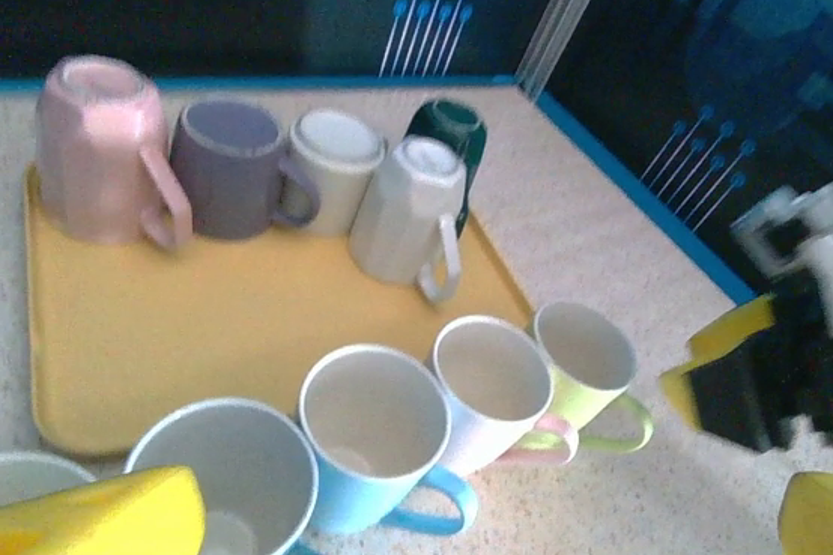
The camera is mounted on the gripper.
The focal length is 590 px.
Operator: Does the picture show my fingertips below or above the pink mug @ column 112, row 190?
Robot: below
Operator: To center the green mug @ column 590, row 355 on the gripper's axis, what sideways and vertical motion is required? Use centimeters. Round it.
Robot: right 8 cm, down 18 cm
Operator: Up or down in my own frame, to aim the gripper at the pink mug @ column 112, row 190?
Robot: down
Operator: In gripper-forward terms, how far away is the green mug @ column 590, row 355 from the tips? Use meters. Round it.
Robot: about 0.32 m
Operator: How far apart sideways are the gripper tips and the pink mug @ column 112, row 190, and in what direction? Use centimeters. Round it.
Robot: left 26 cm
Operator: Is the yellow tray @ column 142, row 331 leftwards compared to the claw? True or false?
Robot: true
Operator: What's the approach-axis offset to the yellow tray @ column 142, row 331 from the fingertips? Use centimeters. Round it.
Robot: about 27 cm
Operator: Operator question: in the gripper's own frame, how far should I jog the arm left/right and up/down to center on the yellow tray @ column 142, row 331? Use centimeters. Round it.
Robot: left 24 cm, down 13 cm
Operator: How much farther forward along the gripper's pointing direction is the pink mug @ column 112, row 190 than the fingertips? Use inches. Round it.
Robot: about 12 in
